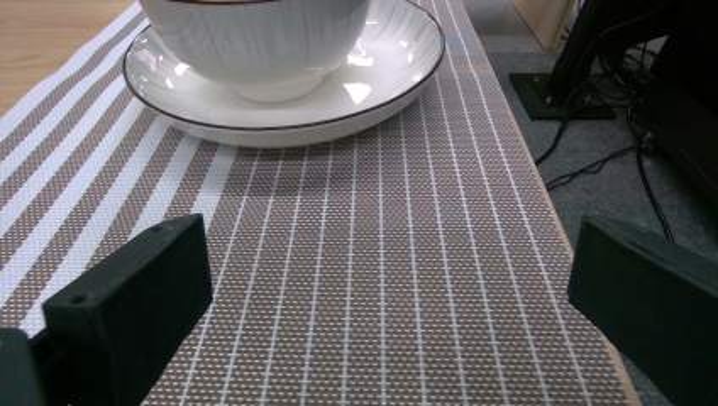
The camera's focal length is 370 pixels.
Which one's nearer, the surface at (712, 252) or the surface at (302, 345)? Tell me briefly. The surface at (302, 345).
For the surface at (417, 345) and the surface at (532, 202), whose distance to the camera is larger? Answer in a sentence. The farther one is the surface at (532, 202).
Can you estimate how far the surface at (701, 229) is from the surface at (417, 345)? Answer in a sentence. That's roughly 1222 millimetres.
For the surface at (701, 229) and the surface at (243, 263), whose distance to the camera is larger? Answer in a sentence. The surface at (701, 229) is further.
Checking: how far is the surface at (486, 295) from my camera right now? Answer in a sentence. The surface at (486, 295) sits about 139 millimetres away.
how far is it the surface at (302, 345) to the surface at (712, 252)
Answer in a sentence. It comes to 1203 millimetres.
